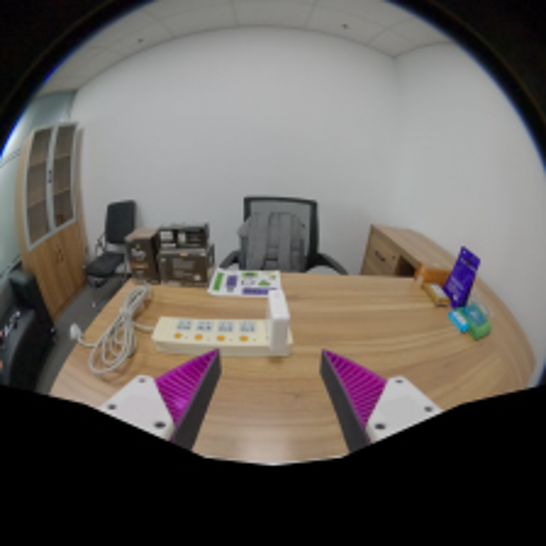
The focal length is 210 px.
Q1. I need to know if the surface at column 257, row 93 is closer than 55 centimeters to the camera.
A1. No

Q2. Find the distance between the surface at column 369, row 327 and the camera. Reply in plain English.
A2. I'd estimate 44.8 centimeters.

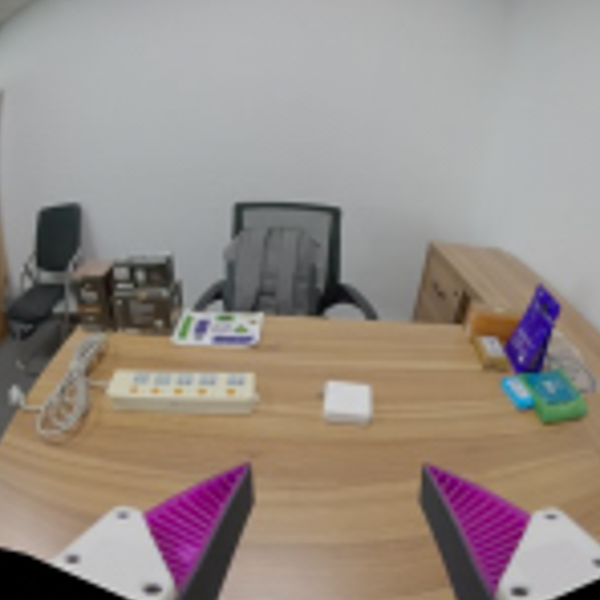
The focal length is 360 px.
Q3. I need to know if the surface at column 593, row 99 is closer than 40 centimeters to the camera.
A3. No

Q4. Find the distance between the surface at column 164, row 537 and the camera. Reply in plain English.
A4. I'd estimate 8.7 centimeters.

